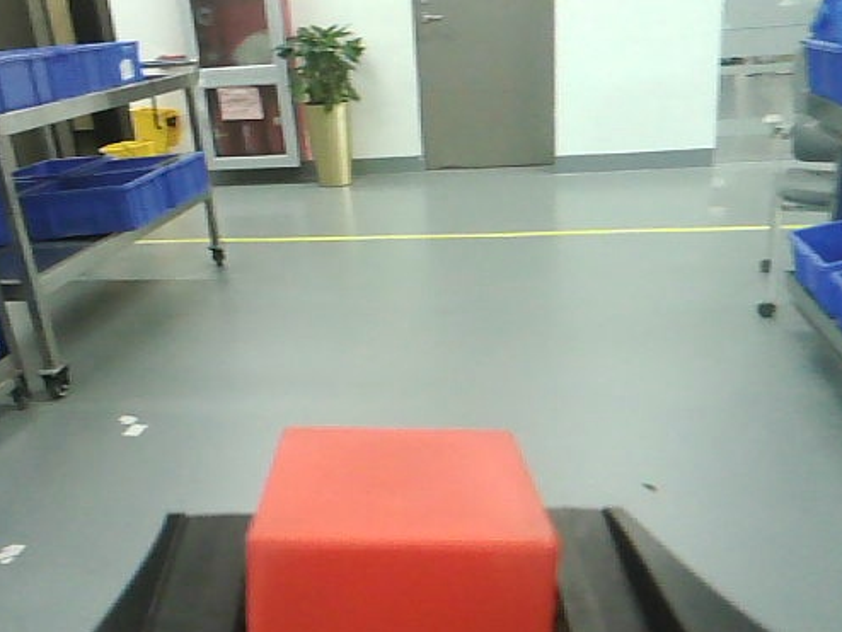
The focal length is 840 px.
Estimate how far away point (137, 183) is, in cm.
308.3
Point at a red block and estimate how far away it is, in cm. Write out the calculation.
Pixel: (403, 547)
Edges: (247, 602), (554, 602)
Apparent size = 554 − 247 = 307 px
Real size ≈ 3.3 cm
Distance = focal length × real size ÷ apparent size = 840 × 3.3 ÷ 307 = 9.0 cm
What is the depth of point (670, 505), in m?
1.836
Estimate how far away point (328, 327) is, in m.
3.020
